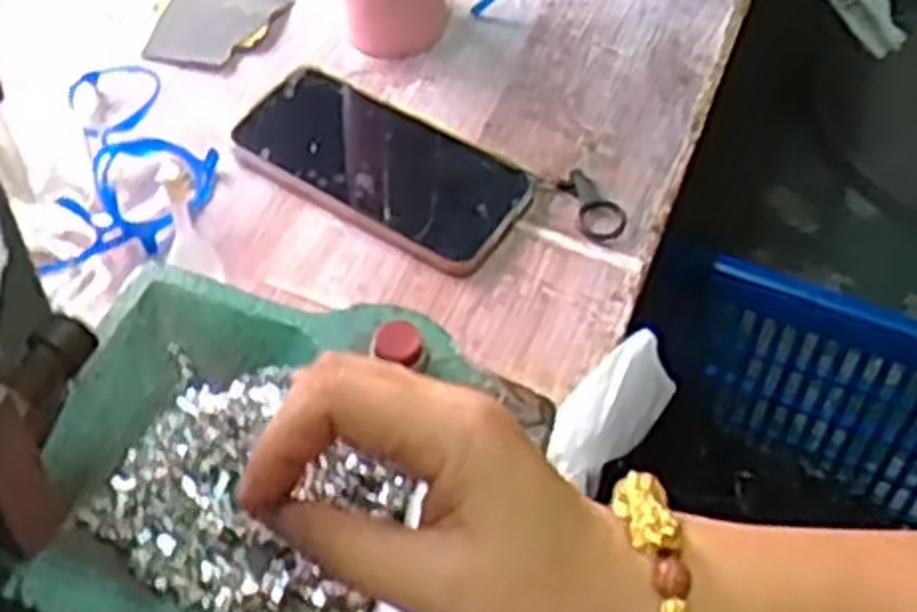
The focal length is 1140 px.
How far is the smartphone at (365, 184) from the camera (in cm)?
62.2
